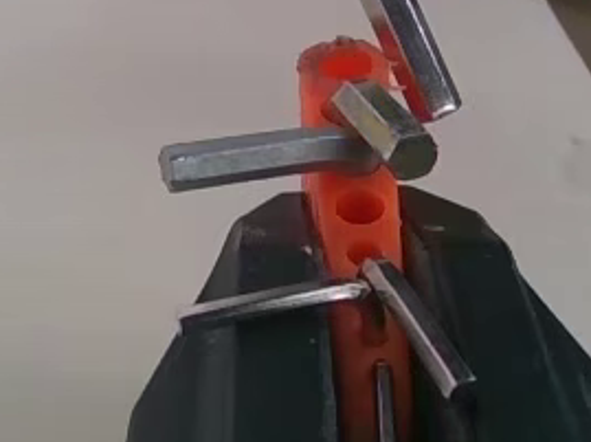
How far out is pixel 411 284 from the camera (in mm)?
76

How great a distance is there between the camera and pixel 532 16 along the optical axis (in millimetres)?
663

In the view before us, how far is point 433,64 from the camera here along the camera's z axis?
0.09 metres

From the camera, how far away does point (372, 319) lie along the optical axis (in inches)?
2.92

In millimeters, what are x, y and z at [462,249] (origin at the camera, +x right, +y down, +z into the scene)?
(15, 3, 80)

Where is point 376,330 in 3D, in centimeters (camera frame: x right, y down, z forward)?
(0.7, 0.9, 7.4)

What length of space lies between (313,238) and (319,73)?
0.059ft

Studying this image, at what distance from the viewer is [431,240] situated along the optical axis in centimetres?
8.0

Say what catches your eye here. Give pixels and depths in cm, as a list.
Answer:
- hex key holder (348,192): 8.1 cm

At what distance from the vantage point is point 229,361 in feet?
0.22

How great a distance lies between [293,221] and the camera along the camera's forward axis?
84 millimetres

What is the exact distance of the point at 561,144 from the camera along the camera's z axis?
0.49 m
